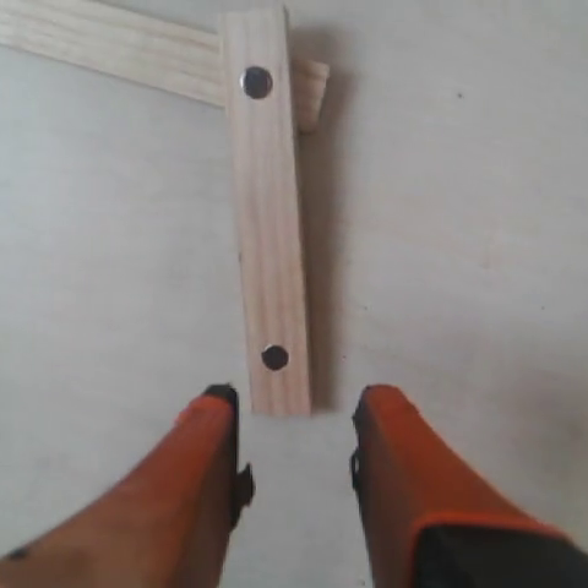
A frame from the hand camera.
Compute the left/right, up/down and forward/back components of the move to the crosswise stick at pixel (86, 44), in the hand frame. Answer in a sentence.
Shift 5.8 centimetres left, 7.1 centimetres up and 7.5 centimetres forward.
